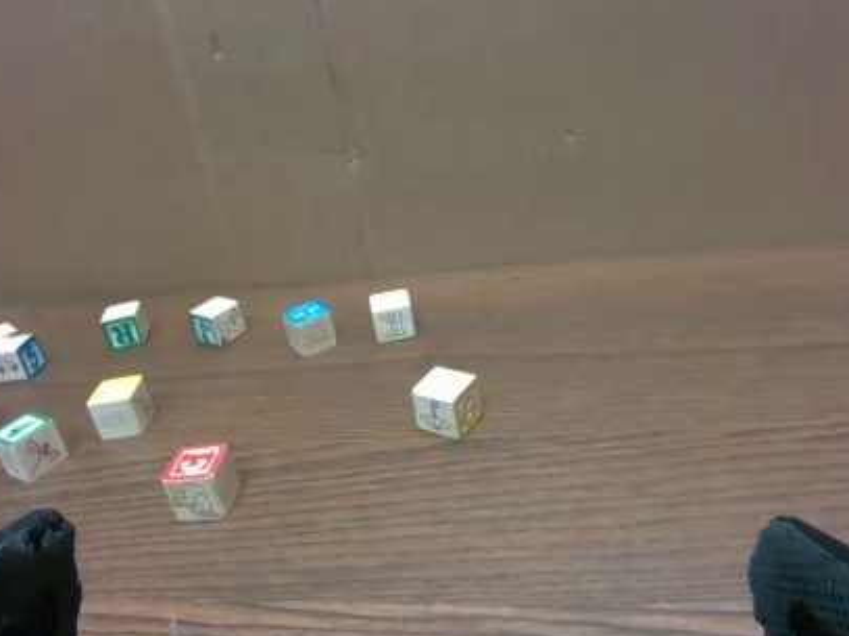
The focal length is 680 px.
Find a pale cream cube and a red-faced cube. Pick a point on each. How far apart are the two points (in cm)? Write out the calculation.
Pale cream cube: pixel (124, 409), depth ≈ 45.5 cm
Red-faced cube: pixel (201, 470), depth ≈ 37.1 cm
Offset across the image ≈ 8.3 cm
Depth offset = 45.5 - 37.1 = 8.4 cm
Distance = √(offset across the image² + depth offset²) = √(8.3² + 8.4²) = 11.8 cm
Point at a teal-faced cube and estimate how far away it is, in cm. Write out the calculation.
Position in the image: (215, 318)
Edge pixels: (194, 329), (241, 313)
Size in pixels = √((241 - 194)² + (329 - 313)²) = 50 px
Physical size ≈ 4.1 cm
Depth = focal length · physical size / size in pixels = 680 · 4.1 / 50 = 55.8 cm
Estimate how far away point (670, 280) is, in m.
0.55
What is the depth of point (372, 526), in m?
0.35
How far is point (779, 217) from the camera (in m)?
0.58
